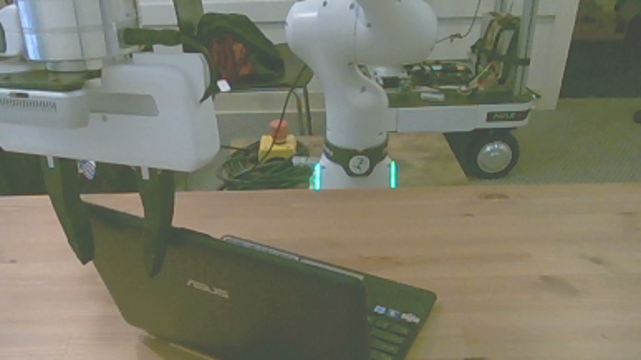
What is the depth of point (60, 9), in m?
0.417
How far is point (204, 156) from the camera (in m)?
0.452
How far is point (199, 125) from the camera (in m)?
0.441
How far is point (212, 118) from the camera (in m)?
0.456
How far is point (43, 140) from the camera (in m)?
0.500
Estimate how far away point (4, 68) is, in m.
0.475
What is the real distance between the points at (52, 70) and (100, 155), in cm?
6.8
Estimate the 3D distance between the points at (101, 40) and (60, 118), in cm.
8.0
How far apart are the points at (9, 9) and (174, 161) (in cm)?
15.1
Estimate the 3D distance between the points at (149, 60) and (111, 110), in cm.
5.1
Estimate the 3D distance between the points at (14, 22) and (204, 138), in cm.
15.0
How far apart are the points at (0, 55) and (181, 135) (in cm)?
14.9
